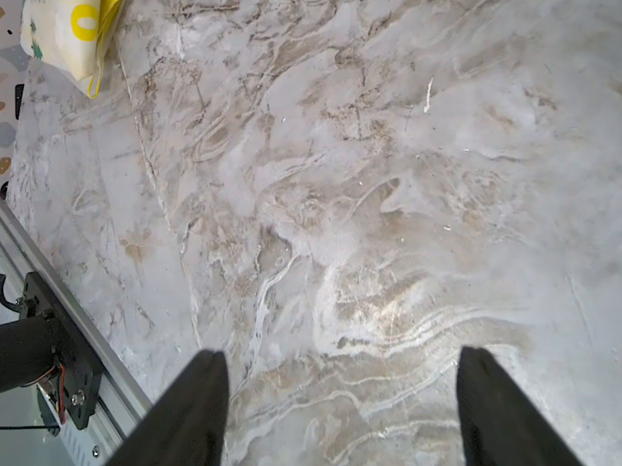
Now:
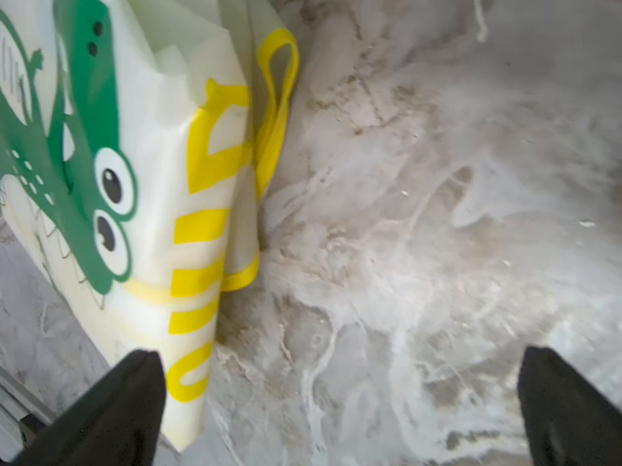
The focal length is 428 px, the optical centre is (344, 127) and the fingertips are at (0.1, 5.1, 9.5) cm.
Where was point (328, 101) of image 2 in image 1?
[334, 114]
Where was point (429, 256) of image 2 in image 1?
[362, 225]
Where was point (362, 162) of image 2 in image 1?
[342, 157]
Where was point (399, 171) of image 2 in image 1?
[361, 169]
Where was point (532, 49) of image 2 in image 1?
[447, 125]
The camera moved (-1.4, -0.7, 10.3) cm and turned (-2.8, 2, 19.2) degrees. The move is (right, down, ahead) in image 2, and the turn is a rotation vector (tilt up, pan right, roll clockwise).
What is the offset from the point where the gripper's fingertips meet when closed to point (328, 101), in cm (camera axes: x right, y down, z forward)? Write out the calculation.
In image 1: (334, 114)
Lens distortion: small
Corrected for the turn = (334, 114) rotated by (2.8, -2, -19.2) degrees = (312, 100)
Disparity in x = 312 − 328 = -16 px
Pixels from centre = 312 − 344 = -32 px
Depth = (focal length × move right − pixels from centre × move ahead) ÷ disparity = (428 × (-1.4) − (-32) × 10.3) ÷ (-16) = (-599.2 − (-329.6)) ÷ (-16) = -269.6 ÷ (-16) = 16.9 cm
Right of the camera = (x − centre x) × depth ÷ focal length = (328 − 344) × 16.9 ÷ 428 = -0.6 cm
Down from the camera = (y − centre y) × depth ÷ focal length = (101 − 127) × 16.9 ÷ 428 = -1.0 cm
Offset = (right, down, depth) − fingertips = (-0.6, -1.0, 16.9) − (0.1, 5.1, 9.5) = (-0.7, -6.1, 7.4) cm
Between the fingers? no
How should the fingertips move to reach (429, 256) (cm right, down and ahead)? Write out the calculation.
In image 1: (362, 225)
Lens distortion: small
Corrected for the turn = (362, 225) rotated by (2.8, -2, -19.2) degrees = (375, 195)
Disparity in y = 195 − 256 = -61 px
Pixels from centre = 195 − 127 = 68 px
Depth = (focal length × move down − pixels from centre × move ahead) ÷ disparity = (428 × (-0.7) − 68 × 10.3) ÷ (-61) = (-299.6 − 700.4) ÷ (-61) = -1000 ÷ (-61) = 16.4 cm
Right of the camera ≈ 3.3 cm
Down from the camera ≈ 4.6 cm
Offset = (right, down, depth) − fingertips = (3.3, 4.6, 16.4) − (0.1, 5.1, 9.5) = (3.2, -0.5, 6.9) cm
Between the fingers? no
